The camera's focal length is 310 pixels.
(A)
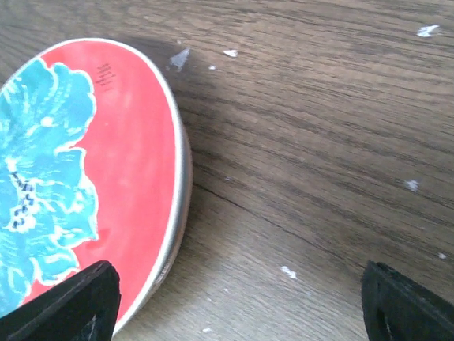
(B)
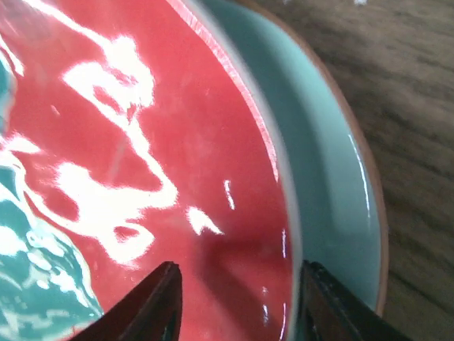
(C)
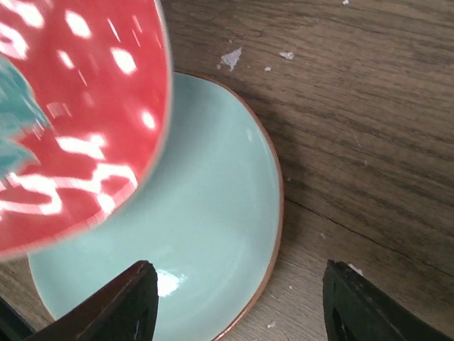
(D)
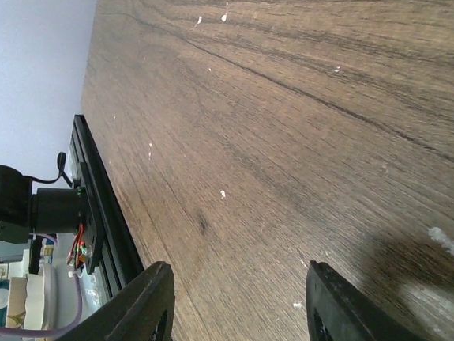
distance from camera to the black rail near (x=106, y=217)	359 millimeters.
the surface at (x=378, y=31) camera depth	98 millimeters.
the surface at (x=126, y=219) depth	311 millimeters.
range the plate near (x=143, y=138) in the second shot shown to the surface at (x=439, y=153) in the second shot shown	102 millimeters.
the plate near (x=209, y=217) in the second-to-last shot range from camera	204 millimeters.
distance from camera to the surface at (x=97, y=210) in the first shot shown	205 millimeters.
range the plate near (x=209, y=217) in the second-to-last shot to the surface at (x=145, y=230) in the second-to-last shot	50 millimeters.
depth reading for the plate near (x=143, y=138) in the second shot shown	115 millimeters.
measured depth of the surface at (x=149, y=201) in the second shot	114 millimeters.
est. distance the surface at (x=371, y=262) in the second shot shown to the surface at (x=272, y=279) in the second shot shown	31 millimeters.
